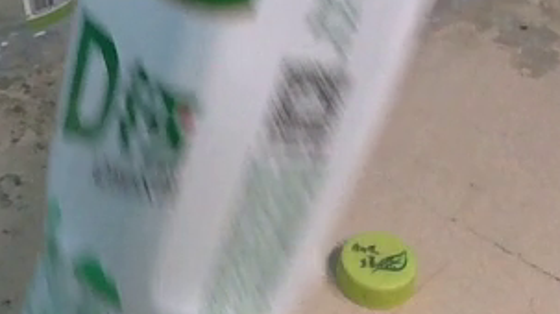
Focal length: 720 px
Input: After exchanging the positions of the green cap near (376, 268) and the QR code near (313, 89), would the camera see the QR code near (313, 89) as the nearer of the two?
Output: no
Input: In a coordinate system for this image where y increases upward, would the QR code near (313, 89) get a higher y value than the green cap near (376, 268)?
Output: yes
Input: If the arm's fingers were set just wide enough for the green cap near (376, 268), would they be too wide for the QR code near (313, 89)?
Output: yes
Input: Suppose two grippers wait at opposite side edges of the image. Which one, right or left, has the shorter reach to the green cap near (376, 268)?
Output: right
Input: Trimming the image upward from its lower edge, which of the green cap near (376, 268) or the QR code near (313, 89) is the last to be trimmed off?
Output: the QR code
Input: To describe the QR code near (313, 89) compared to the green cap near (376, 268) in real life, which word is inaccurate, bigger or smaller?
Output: bigger
